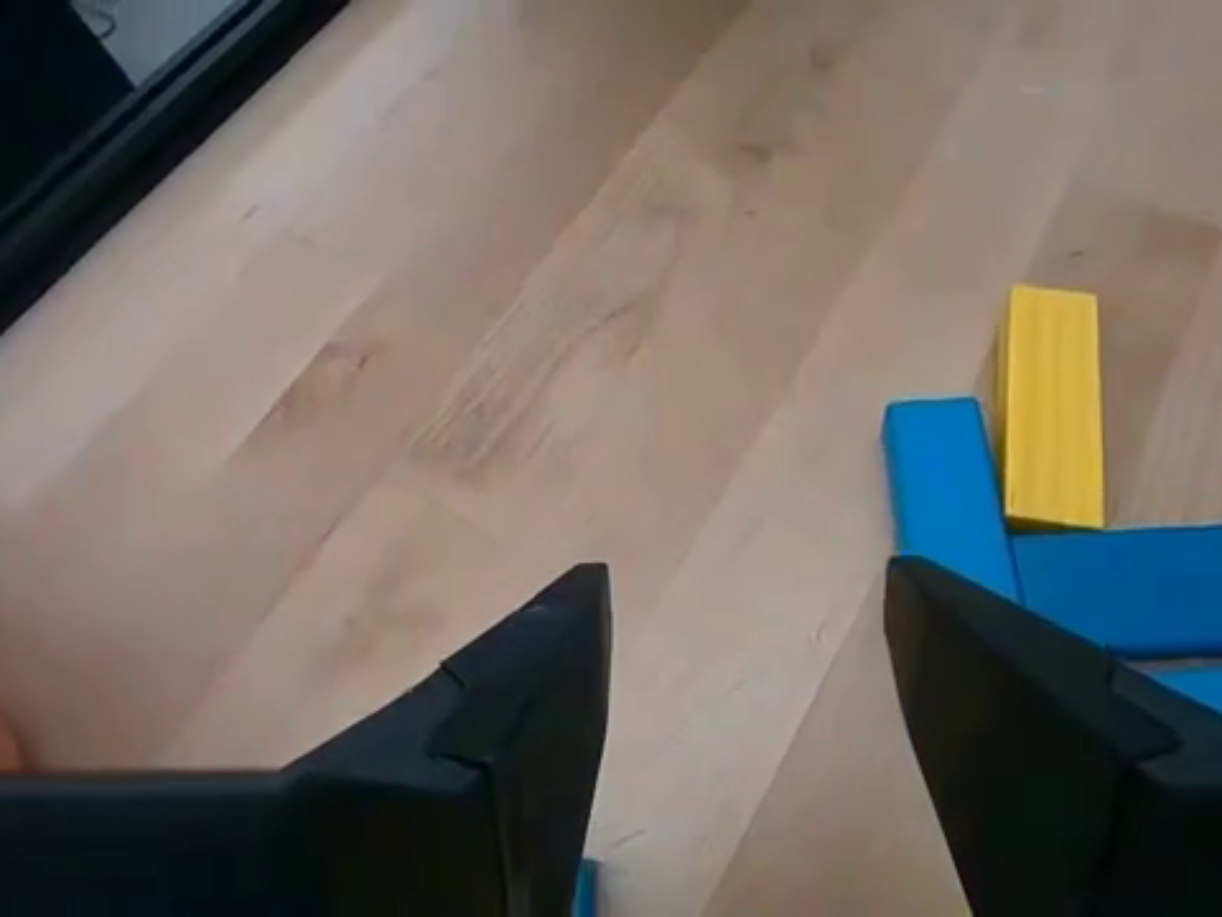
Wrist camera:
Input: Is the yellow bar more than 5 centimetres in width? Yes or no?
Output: no
